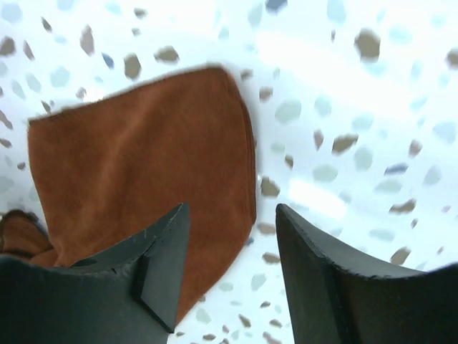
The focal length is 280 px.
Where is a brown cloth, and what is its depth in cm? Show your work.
Location: (117, 160)
Edges: (29, 128), (255, 215)
Apparent span = sqrt((255 - 29)^2 + (215 - 128)^2) = 242 px
Actual span: about 21.2 cm
Distance = focal length * actual span / apparent span = 280 * 21.2 / 242 = 24.5 cm
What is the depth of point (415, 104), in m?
0.202
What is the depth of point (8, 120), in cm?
25.3
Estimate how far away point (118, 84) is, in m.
0.228
